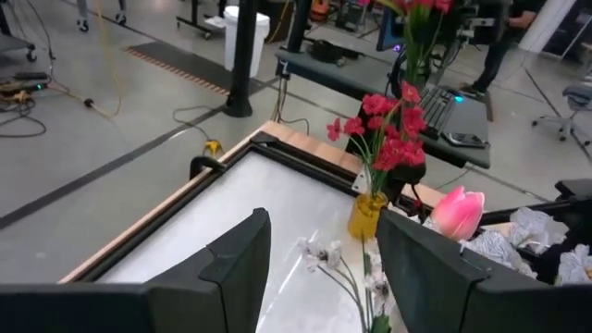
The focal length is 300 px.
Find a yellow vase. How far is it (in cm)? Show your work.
Position in the image: (366, 215)
Edges: (357, 239), (373, 194)
Span in pixels = √((373 - 357)² + (239 - 194)²) = 48 px
Real span ≈ 10.2 cm
Distance = focal length · real span / span in pixels = 300 · 10.2 / 48 = 63.8 cm
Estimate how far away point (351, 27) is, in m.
5.666
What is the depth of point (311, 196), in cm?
70.8
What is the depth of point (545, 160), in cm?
330.3
